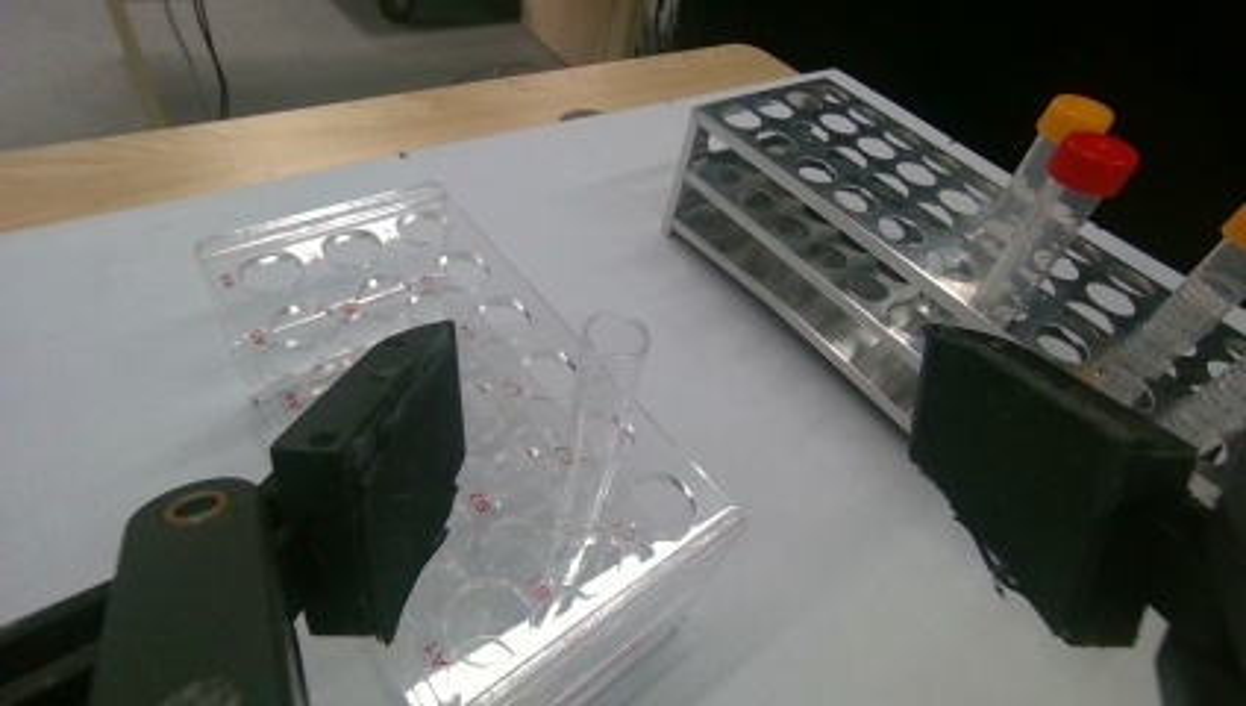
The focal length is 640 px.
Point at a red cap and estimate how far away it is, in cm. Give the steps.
Pixel: (1091, 166)
Opposite edges: (1080, 189), (1106, 136)
Span in the image = sqrt((1106 - 1080)^2 + (189 - 136)^2) = 59 px
True span: about 1.8 cm
Depth = focal length * true span / span in the image = 640 * 1.8 / 59 = 19.5 cm
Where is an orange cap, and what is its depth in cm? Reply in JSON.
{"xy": [1074, 113], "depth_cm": 22.6}
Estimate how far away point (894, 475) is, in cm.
26.4
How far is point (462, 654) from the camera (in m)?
0.125
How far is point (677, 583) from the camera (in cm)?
15.3
